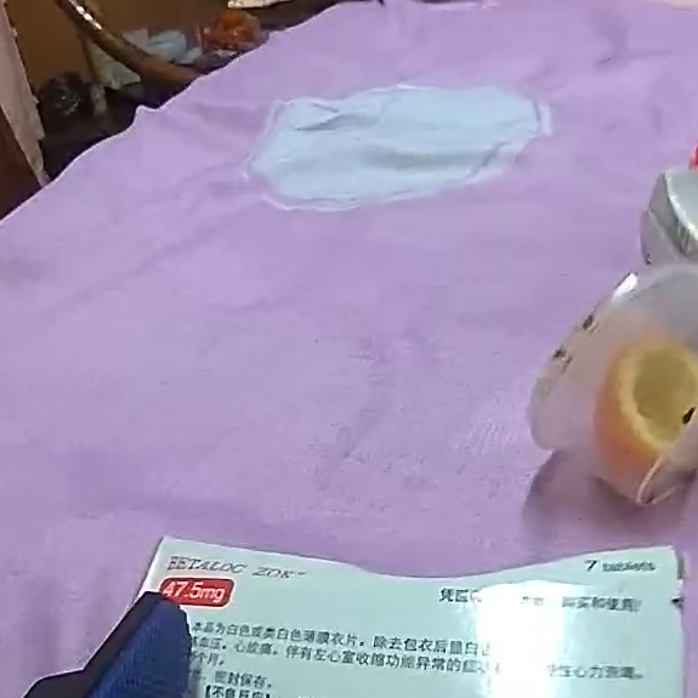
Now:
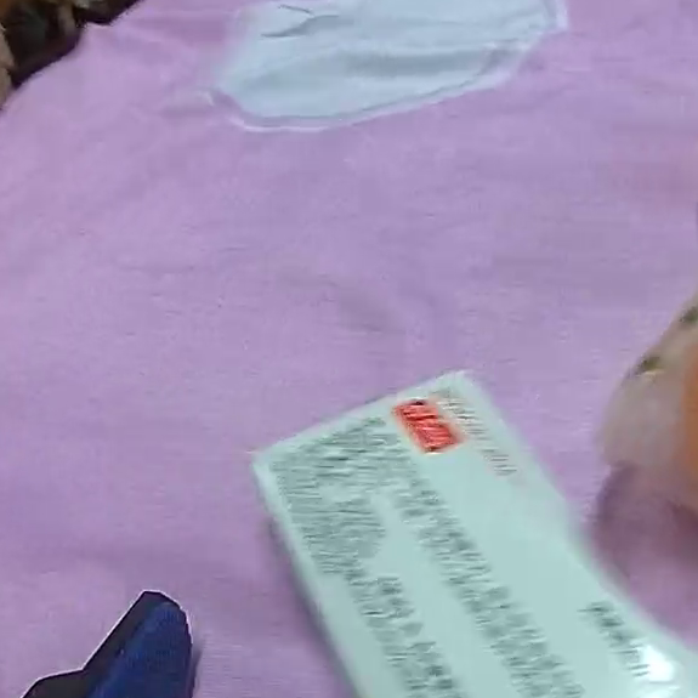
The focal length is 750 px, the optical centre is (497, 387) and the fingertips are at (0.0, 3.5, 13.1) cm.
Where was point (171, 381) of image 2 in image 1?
[216, 389]
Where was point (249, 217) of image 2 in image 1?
[281, 271]
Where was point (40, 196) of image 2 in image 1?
[104, 244]
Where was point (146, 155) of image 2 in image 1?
[194, 219]
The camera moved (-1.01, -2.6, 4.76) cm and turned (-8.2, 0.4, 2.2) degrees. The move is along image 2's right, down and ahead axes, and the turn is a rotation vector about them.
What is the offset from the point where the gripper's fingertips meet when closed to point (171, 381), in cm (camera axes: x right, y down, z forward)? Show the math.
In image 1: (216, 389)
Lens distortion: significant, but it mostly cancels in the depth
With the camera's turn undone = (216, 389) rotated by (8.2, -0.4, -2.2) degrees = (206, 292)
Shift in y = 292 − 381 = -89 px
Pixels from centre = 292 − 387 = -95 px
Depth = (focal length × move down − pixels from centre × move ahead) ÷ shift = (750 × (-2.6) − (-95) × 4.76) ÷ (-89) = (-1950 − (-452.2)) ÷ (-89) = -1497.8 ÷ (-89) = 16.8 cm
Right of the camera ≈ -7.9 cm
Down from the camera ≈ -0.1 cm
Offset = (right, down, depth) − fingertips = (-7.9, -0.1, 16.8) − (0.0, 3.5, 13.1) = (-7.9, -3.6, 3.7) cm
Is that point where the fingertips would close? no
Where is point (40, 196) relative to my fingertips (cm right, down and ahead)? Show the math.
In image 1: (104, 244)
Lens distortion: too large to triangulate
Estimated depth ≈ 23.7 cm
Right of the camera ≈ -17.1 cm
Down from the camera ≈ -7.2 cm
Offset = (right, down, depth) − fingertips = (-17.1, -7.2, 23.7) − (0.0, 3.5, 13.1) = (-17.1, -10.7, 10.6) cm
Is that point where the fingertips would close? no
